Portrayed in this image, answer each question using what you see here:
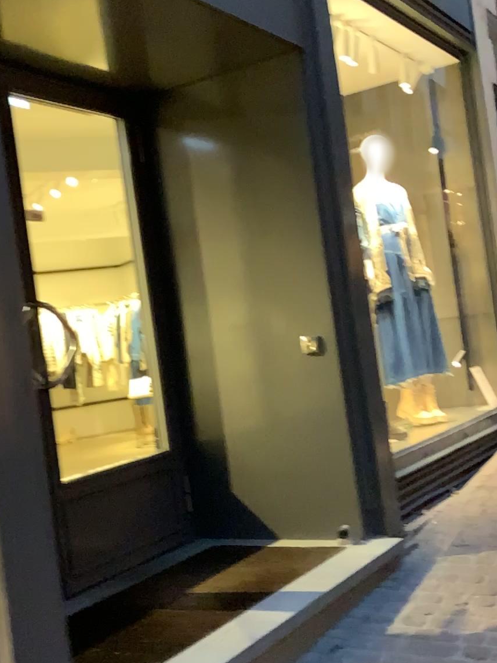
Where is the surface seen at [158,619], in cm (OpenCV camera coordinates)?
(-32, 103, 327)

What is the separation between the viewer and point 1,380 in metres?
2.27

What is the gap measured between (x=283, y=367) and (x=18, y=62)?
5.82 feet

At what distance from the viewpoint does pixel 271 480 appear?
4363mm

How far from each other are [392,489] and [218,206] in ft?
5.50

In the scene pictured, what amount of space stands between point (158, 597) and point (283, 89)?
2303mm

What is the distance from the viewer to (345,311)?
4189mm

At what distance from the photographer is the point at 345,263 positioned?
420 cm

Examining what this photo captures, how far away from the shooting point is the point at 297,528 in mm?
4337

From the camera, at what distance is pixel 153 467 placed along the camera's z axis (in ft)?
14.3

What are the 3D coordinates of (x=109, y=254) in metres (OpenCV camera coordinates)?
(-0.71, -0.39, 4.70)

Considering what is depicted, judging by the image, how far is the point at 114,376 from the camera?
471 centimetres

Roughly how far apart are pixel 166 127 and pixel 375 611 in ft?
7.96

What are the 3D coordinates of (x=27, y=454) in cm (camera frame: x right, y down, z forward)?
(-55, 31, 229)

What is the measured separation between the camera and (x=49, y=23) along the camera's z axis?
3.32 m

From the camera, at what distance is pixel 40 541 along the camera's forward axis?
7.46ft
